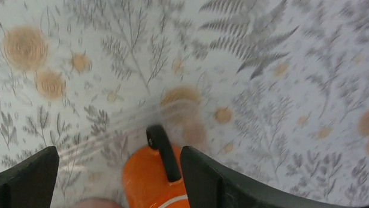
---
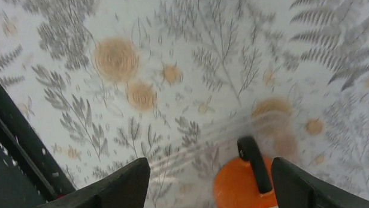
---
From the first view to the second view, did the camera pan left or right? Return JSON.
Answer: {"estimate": "left"}
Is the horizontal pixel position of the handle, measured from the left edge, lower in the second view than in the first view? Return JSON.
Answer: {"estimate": "no"}
